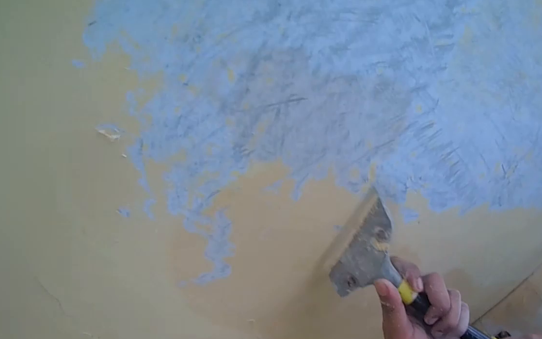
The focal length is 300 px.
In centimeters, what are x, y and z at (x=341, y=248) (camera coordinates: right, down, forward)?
(6.3, 7.3, 26.1)

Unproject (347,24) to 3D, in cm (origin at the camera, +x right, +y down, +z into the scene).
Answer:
(3.8, -8.2, 14.9)

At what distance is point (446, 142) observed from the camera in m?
0.22

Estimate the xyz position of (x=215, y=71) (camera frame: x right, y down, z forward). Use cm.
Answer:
(-3.1, -5.1, 15.1)

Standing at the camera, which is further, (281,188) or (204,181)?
(281,188)

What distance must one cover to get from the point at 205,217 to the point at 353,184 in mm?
116

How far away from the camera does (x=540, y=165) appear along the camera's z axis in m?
0.30

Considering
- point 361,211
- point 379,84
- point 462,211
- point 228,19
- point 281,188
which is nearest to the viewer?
point 228,19

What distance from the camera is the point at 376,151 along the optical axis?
0.21 m

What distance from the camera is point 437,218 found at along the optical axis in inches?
11.69

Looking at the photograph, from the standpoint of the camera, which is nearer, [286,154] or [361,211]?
[286,154]

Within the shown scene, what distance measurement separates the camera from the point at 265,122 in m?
0.18

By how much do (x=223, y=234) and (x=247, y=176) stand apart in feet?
0.18

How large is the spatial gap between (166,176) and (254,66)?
0.281 feet

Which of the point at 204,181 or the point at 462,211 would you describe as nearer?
the point at 204,181

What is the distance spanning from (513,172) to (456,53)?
0.744 feet

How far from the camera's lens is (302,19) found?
14.4 cm

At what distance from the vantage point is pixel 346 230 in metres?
0.26

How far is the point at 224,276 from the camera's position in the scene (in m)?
0.26

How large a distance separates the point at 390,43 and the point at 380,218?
0.14 m

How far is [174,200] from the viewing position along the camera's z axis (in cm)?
19.6

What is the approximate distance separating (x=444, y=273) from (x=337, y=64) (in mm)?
418

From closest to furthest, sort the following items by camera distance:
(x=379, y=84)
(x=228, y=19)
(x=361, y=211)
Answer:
(x=228, y=19), (x=379, y=84), (x=361, y=211)
